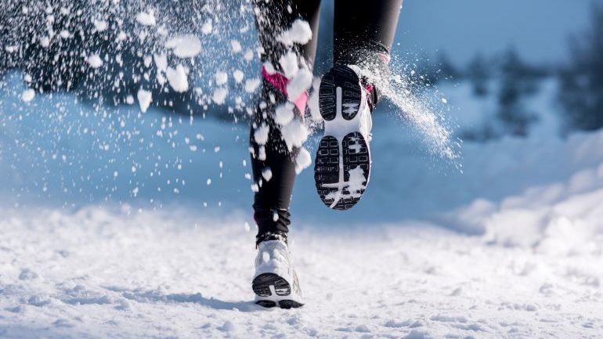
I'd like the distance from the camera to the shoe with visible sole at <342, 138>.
roughly 1.64m
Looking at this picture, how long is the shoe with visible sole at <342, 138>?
roughly 0.26m
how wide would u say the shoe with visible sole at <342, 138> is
roughly 0.09m
